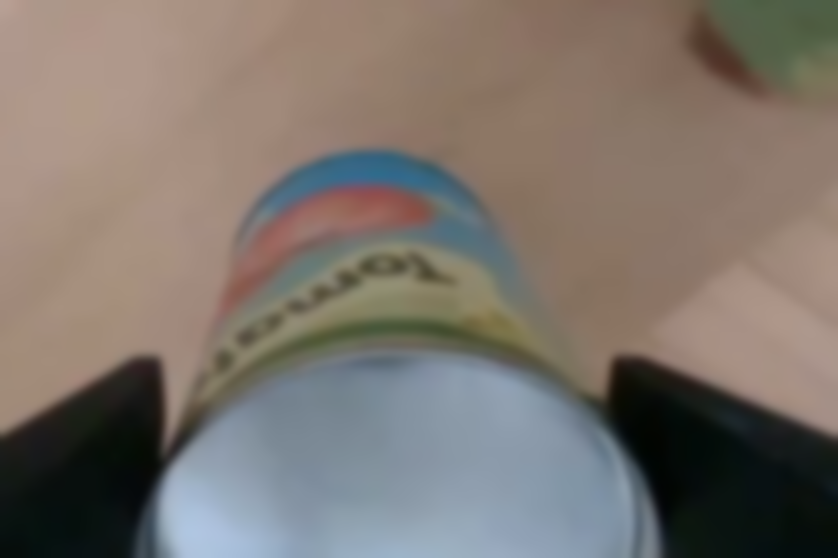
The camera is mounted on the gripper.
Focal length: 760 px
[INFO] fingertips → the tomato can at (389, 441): 2.3cm
